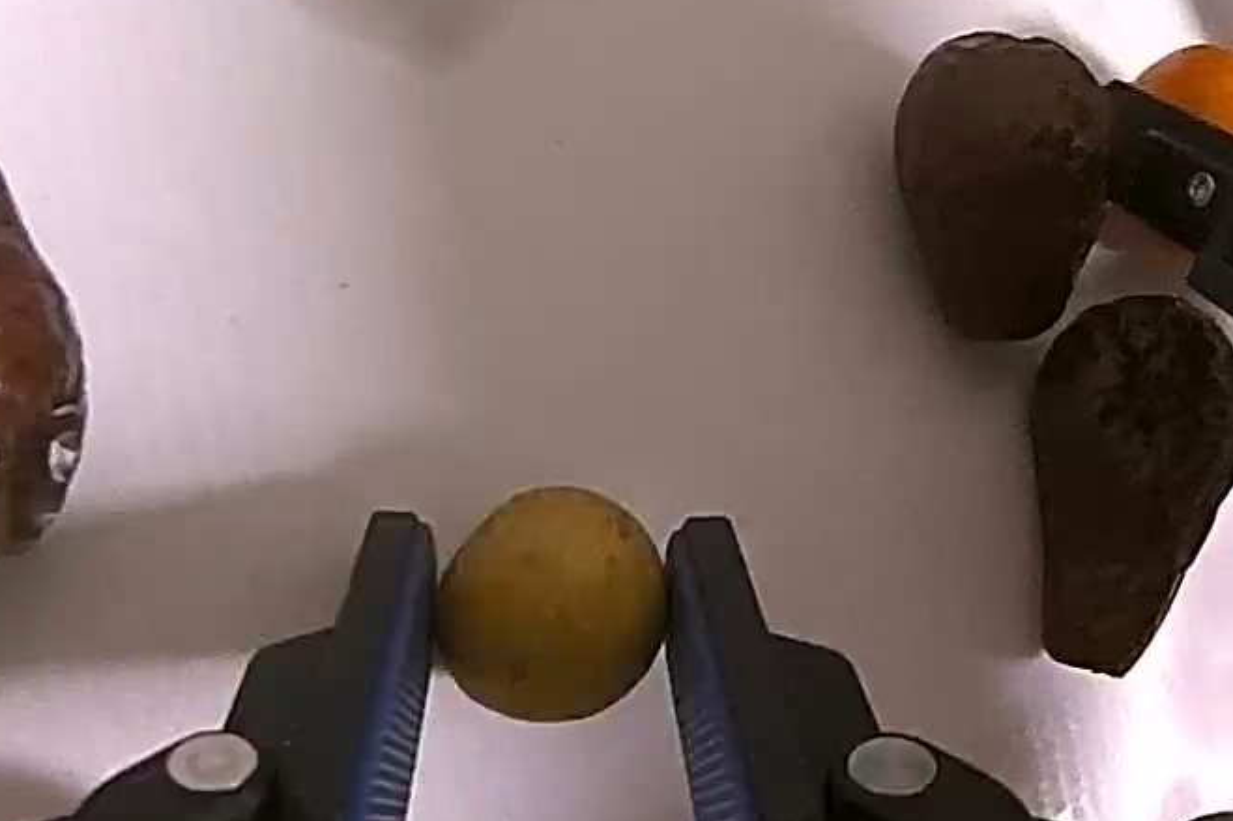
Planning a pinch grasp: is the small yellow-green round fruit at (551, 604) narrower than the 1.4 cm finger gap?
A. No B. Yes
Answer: A.
